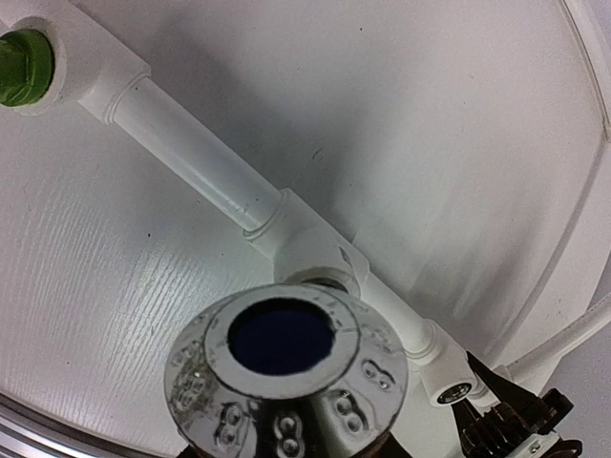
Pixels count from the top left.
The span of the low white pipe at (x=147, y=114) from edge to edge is 0.023 m.
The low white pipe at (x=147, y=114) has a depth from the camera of 0.121 m.
